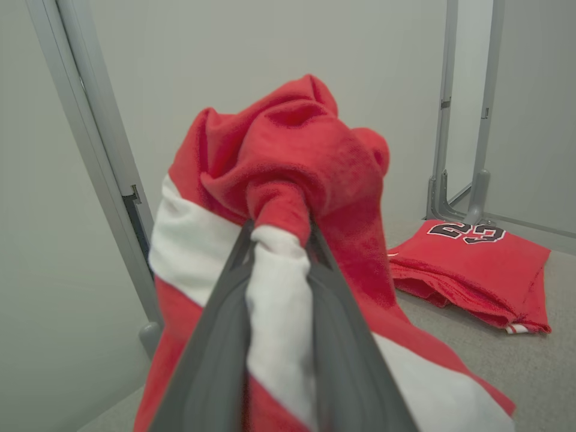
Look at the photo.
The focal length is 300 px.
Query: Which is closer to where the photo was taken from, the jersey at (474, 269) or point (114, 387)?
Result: The jersey at (474, 269).
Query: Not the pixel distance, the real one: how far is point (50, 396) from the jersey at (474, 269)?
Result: 0.668 m.
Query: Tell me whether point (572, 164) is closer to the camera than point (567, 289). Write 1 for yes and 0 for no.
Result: 0
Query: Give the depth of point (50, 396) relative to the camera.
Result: 0.468 m.
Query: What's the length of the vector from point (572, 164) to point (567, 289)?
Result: 0.606 m.
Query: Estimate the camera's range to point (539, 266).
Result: 0.374 m.
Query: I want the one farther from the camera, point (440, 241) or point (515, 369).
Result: Point (440, 241).
